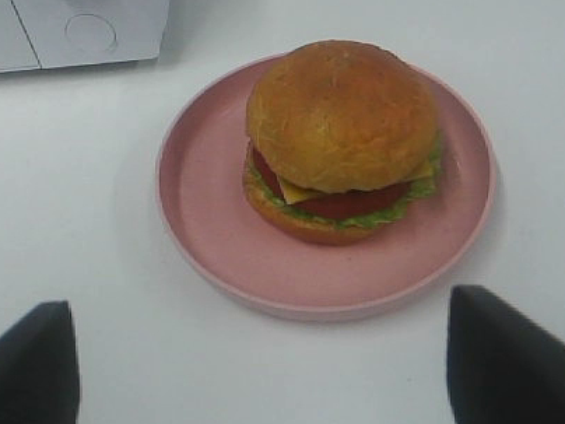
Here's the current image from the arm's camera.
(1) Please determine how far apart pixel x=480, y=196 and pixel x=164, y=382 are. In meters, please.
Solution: ~0.210 m
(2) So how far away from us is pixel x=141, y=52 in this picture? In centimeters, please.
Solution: ~51.8 cm
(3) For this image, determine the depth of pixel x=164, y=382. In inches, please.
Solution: ~15.1 in
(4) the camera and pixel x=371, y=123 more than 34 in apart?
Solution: no
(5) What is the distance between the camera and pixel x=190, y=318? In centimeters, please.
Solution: ~40.6 cm
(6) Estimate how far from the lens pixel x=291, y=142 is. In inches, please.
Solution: ~14.4 in
